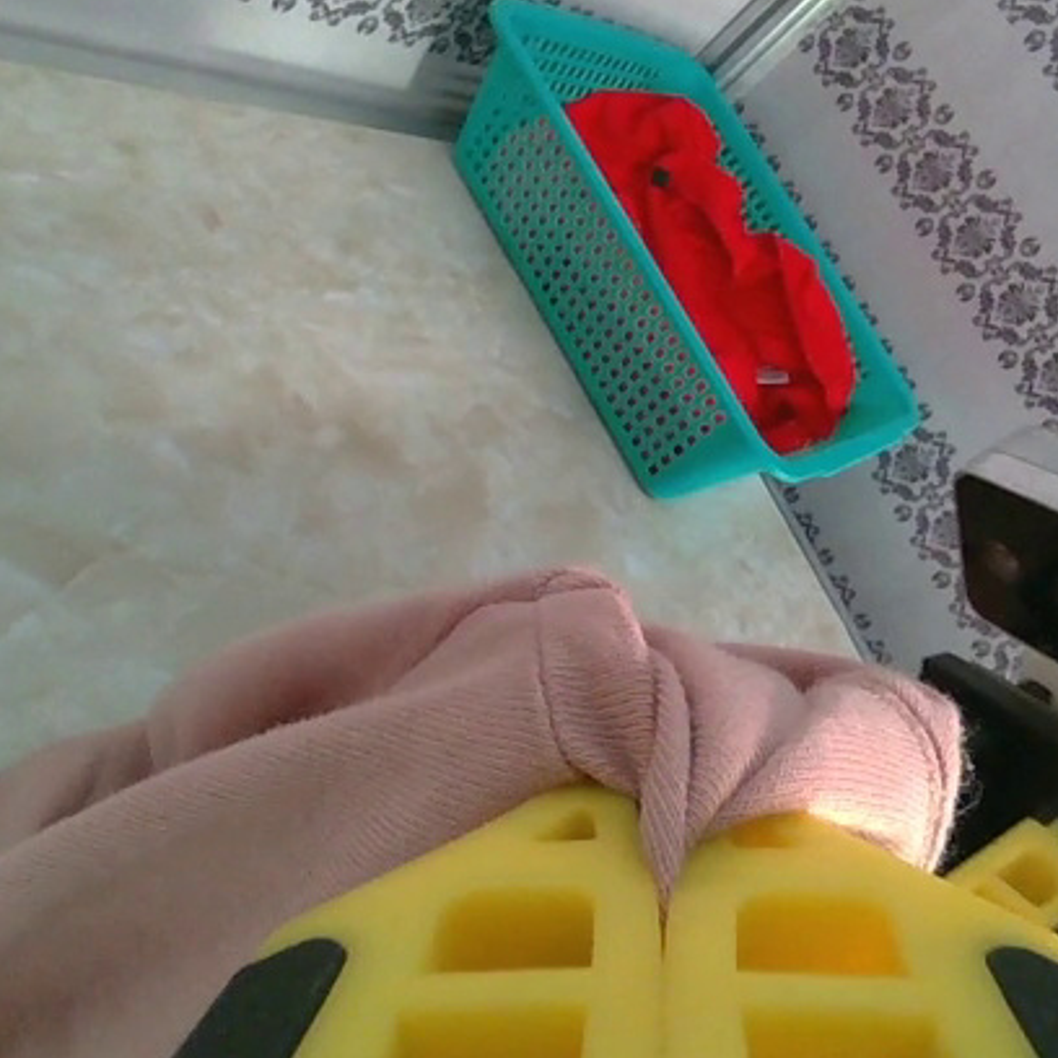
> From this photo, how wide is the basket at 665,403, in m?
~0.345m
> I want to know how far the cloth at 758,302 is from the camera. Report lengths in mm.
~782mm
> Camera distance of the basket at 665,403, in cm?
~61.3cm
